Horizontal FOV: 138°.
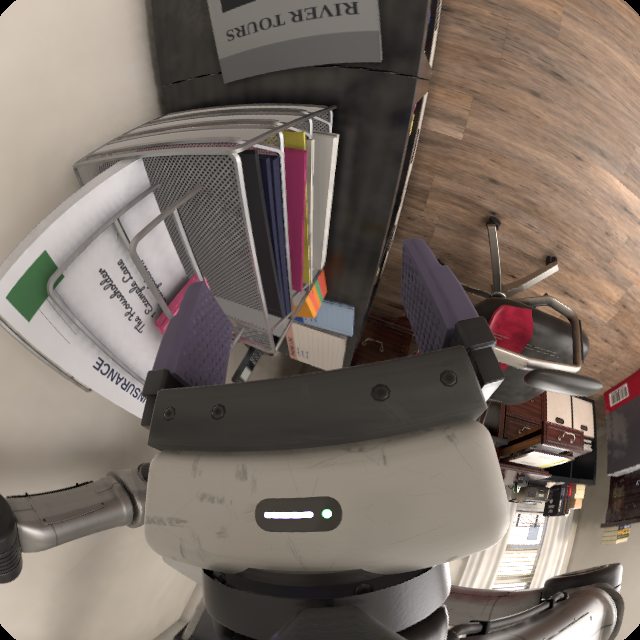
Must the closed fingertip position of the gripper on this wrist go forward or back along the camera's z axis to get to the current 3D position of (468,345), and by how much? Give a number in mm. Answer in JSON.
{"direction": "back", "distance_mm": 60}

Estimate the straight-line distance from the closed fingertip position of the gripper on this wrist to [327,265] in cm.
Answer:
34.6

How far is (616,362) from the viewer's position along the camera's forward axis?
3.253 ft

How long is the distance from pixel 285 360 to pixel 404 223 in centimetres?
108.1

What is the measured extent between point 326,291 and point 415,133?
1.472 feet

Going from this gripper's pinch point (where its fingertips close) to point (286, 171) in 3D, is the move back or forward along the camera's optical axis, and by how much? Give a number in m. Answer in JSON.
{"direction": "forward", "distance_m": 0.118}

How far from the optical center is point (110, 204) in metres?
0.15

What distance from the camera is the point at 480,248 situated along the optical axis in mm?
1031

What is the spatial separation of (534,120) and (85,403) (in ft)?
4.85

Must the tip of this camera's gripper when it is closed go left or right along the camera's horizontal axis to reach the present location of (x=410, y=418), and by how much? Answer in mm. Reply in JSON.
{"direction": "right", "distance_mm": 27}

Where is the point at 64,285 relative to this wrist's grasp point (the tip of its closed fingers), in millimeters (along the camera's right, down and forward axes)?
(-191, -11, 7)

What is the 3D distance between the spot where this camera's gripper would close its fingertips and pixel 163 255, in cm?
19.8

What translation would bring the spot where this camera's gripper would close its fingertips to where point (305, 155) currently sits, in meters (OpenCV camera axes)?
(-0.008, -0.146, 0.097)

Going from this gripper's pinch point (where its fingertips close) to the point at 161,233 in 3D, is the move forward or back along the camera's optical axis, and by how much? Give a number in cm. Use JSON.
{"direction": "forward", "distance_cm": 9.5}

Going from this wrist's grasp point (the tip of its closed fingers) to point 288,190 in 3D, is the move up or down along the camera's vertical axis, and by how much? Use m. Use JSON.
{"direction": "up", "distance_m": 0.126}

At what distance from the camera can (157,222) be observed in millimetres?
148

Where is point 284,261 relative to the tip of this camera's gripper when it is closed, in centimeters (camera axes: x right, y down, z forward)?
(-3.3, -4.9, 16.1)

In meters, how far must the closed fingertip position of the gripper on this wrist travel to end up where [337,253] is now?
0.32

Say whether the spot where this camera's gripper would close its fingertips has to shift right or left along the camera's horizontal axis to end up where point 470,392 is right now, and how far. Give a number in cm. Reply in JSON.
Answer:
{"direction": "right", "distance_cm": 4.3}

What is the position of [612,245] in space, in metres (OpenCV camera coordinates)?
(1.307, -0.333, 0.630)
